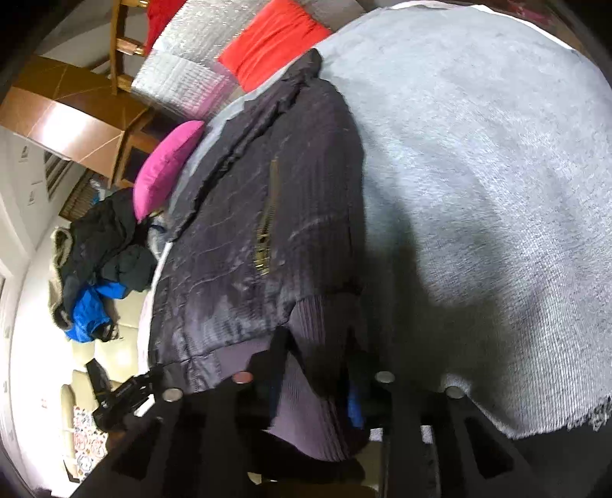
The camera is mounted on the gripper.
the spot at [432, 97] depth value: 140 mm
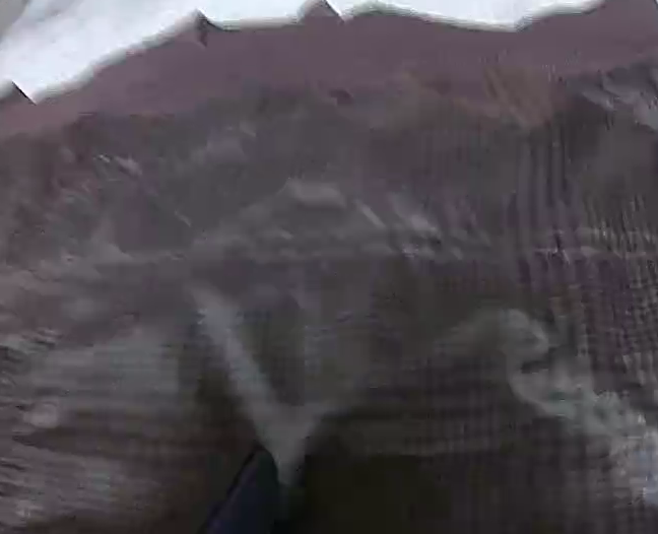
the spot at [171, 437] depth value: 137 mm
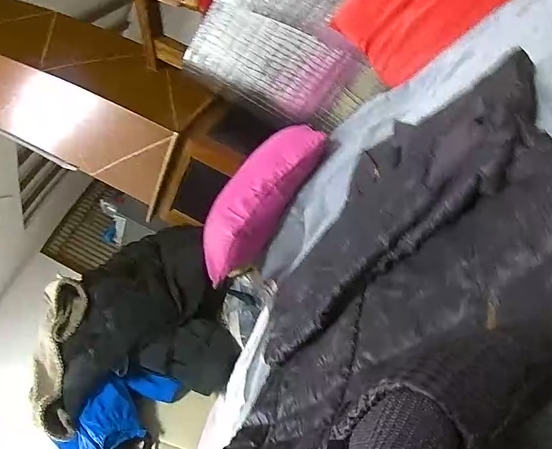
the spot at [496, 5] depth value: 665 mm
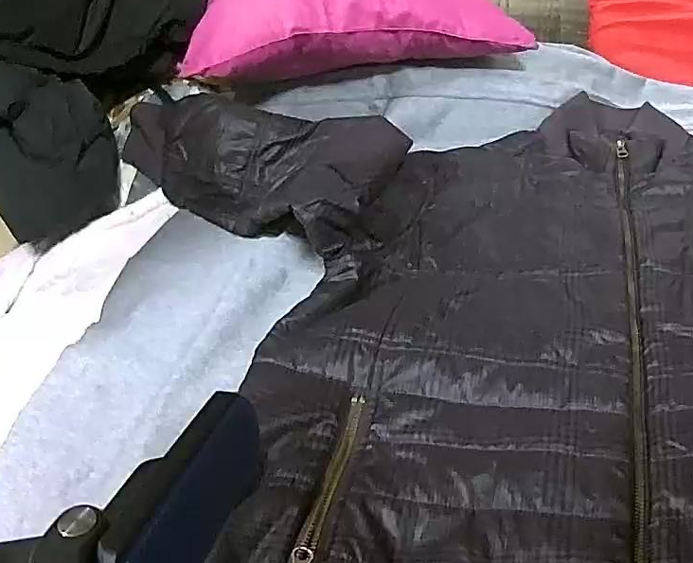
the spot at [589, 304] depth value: 407 mm
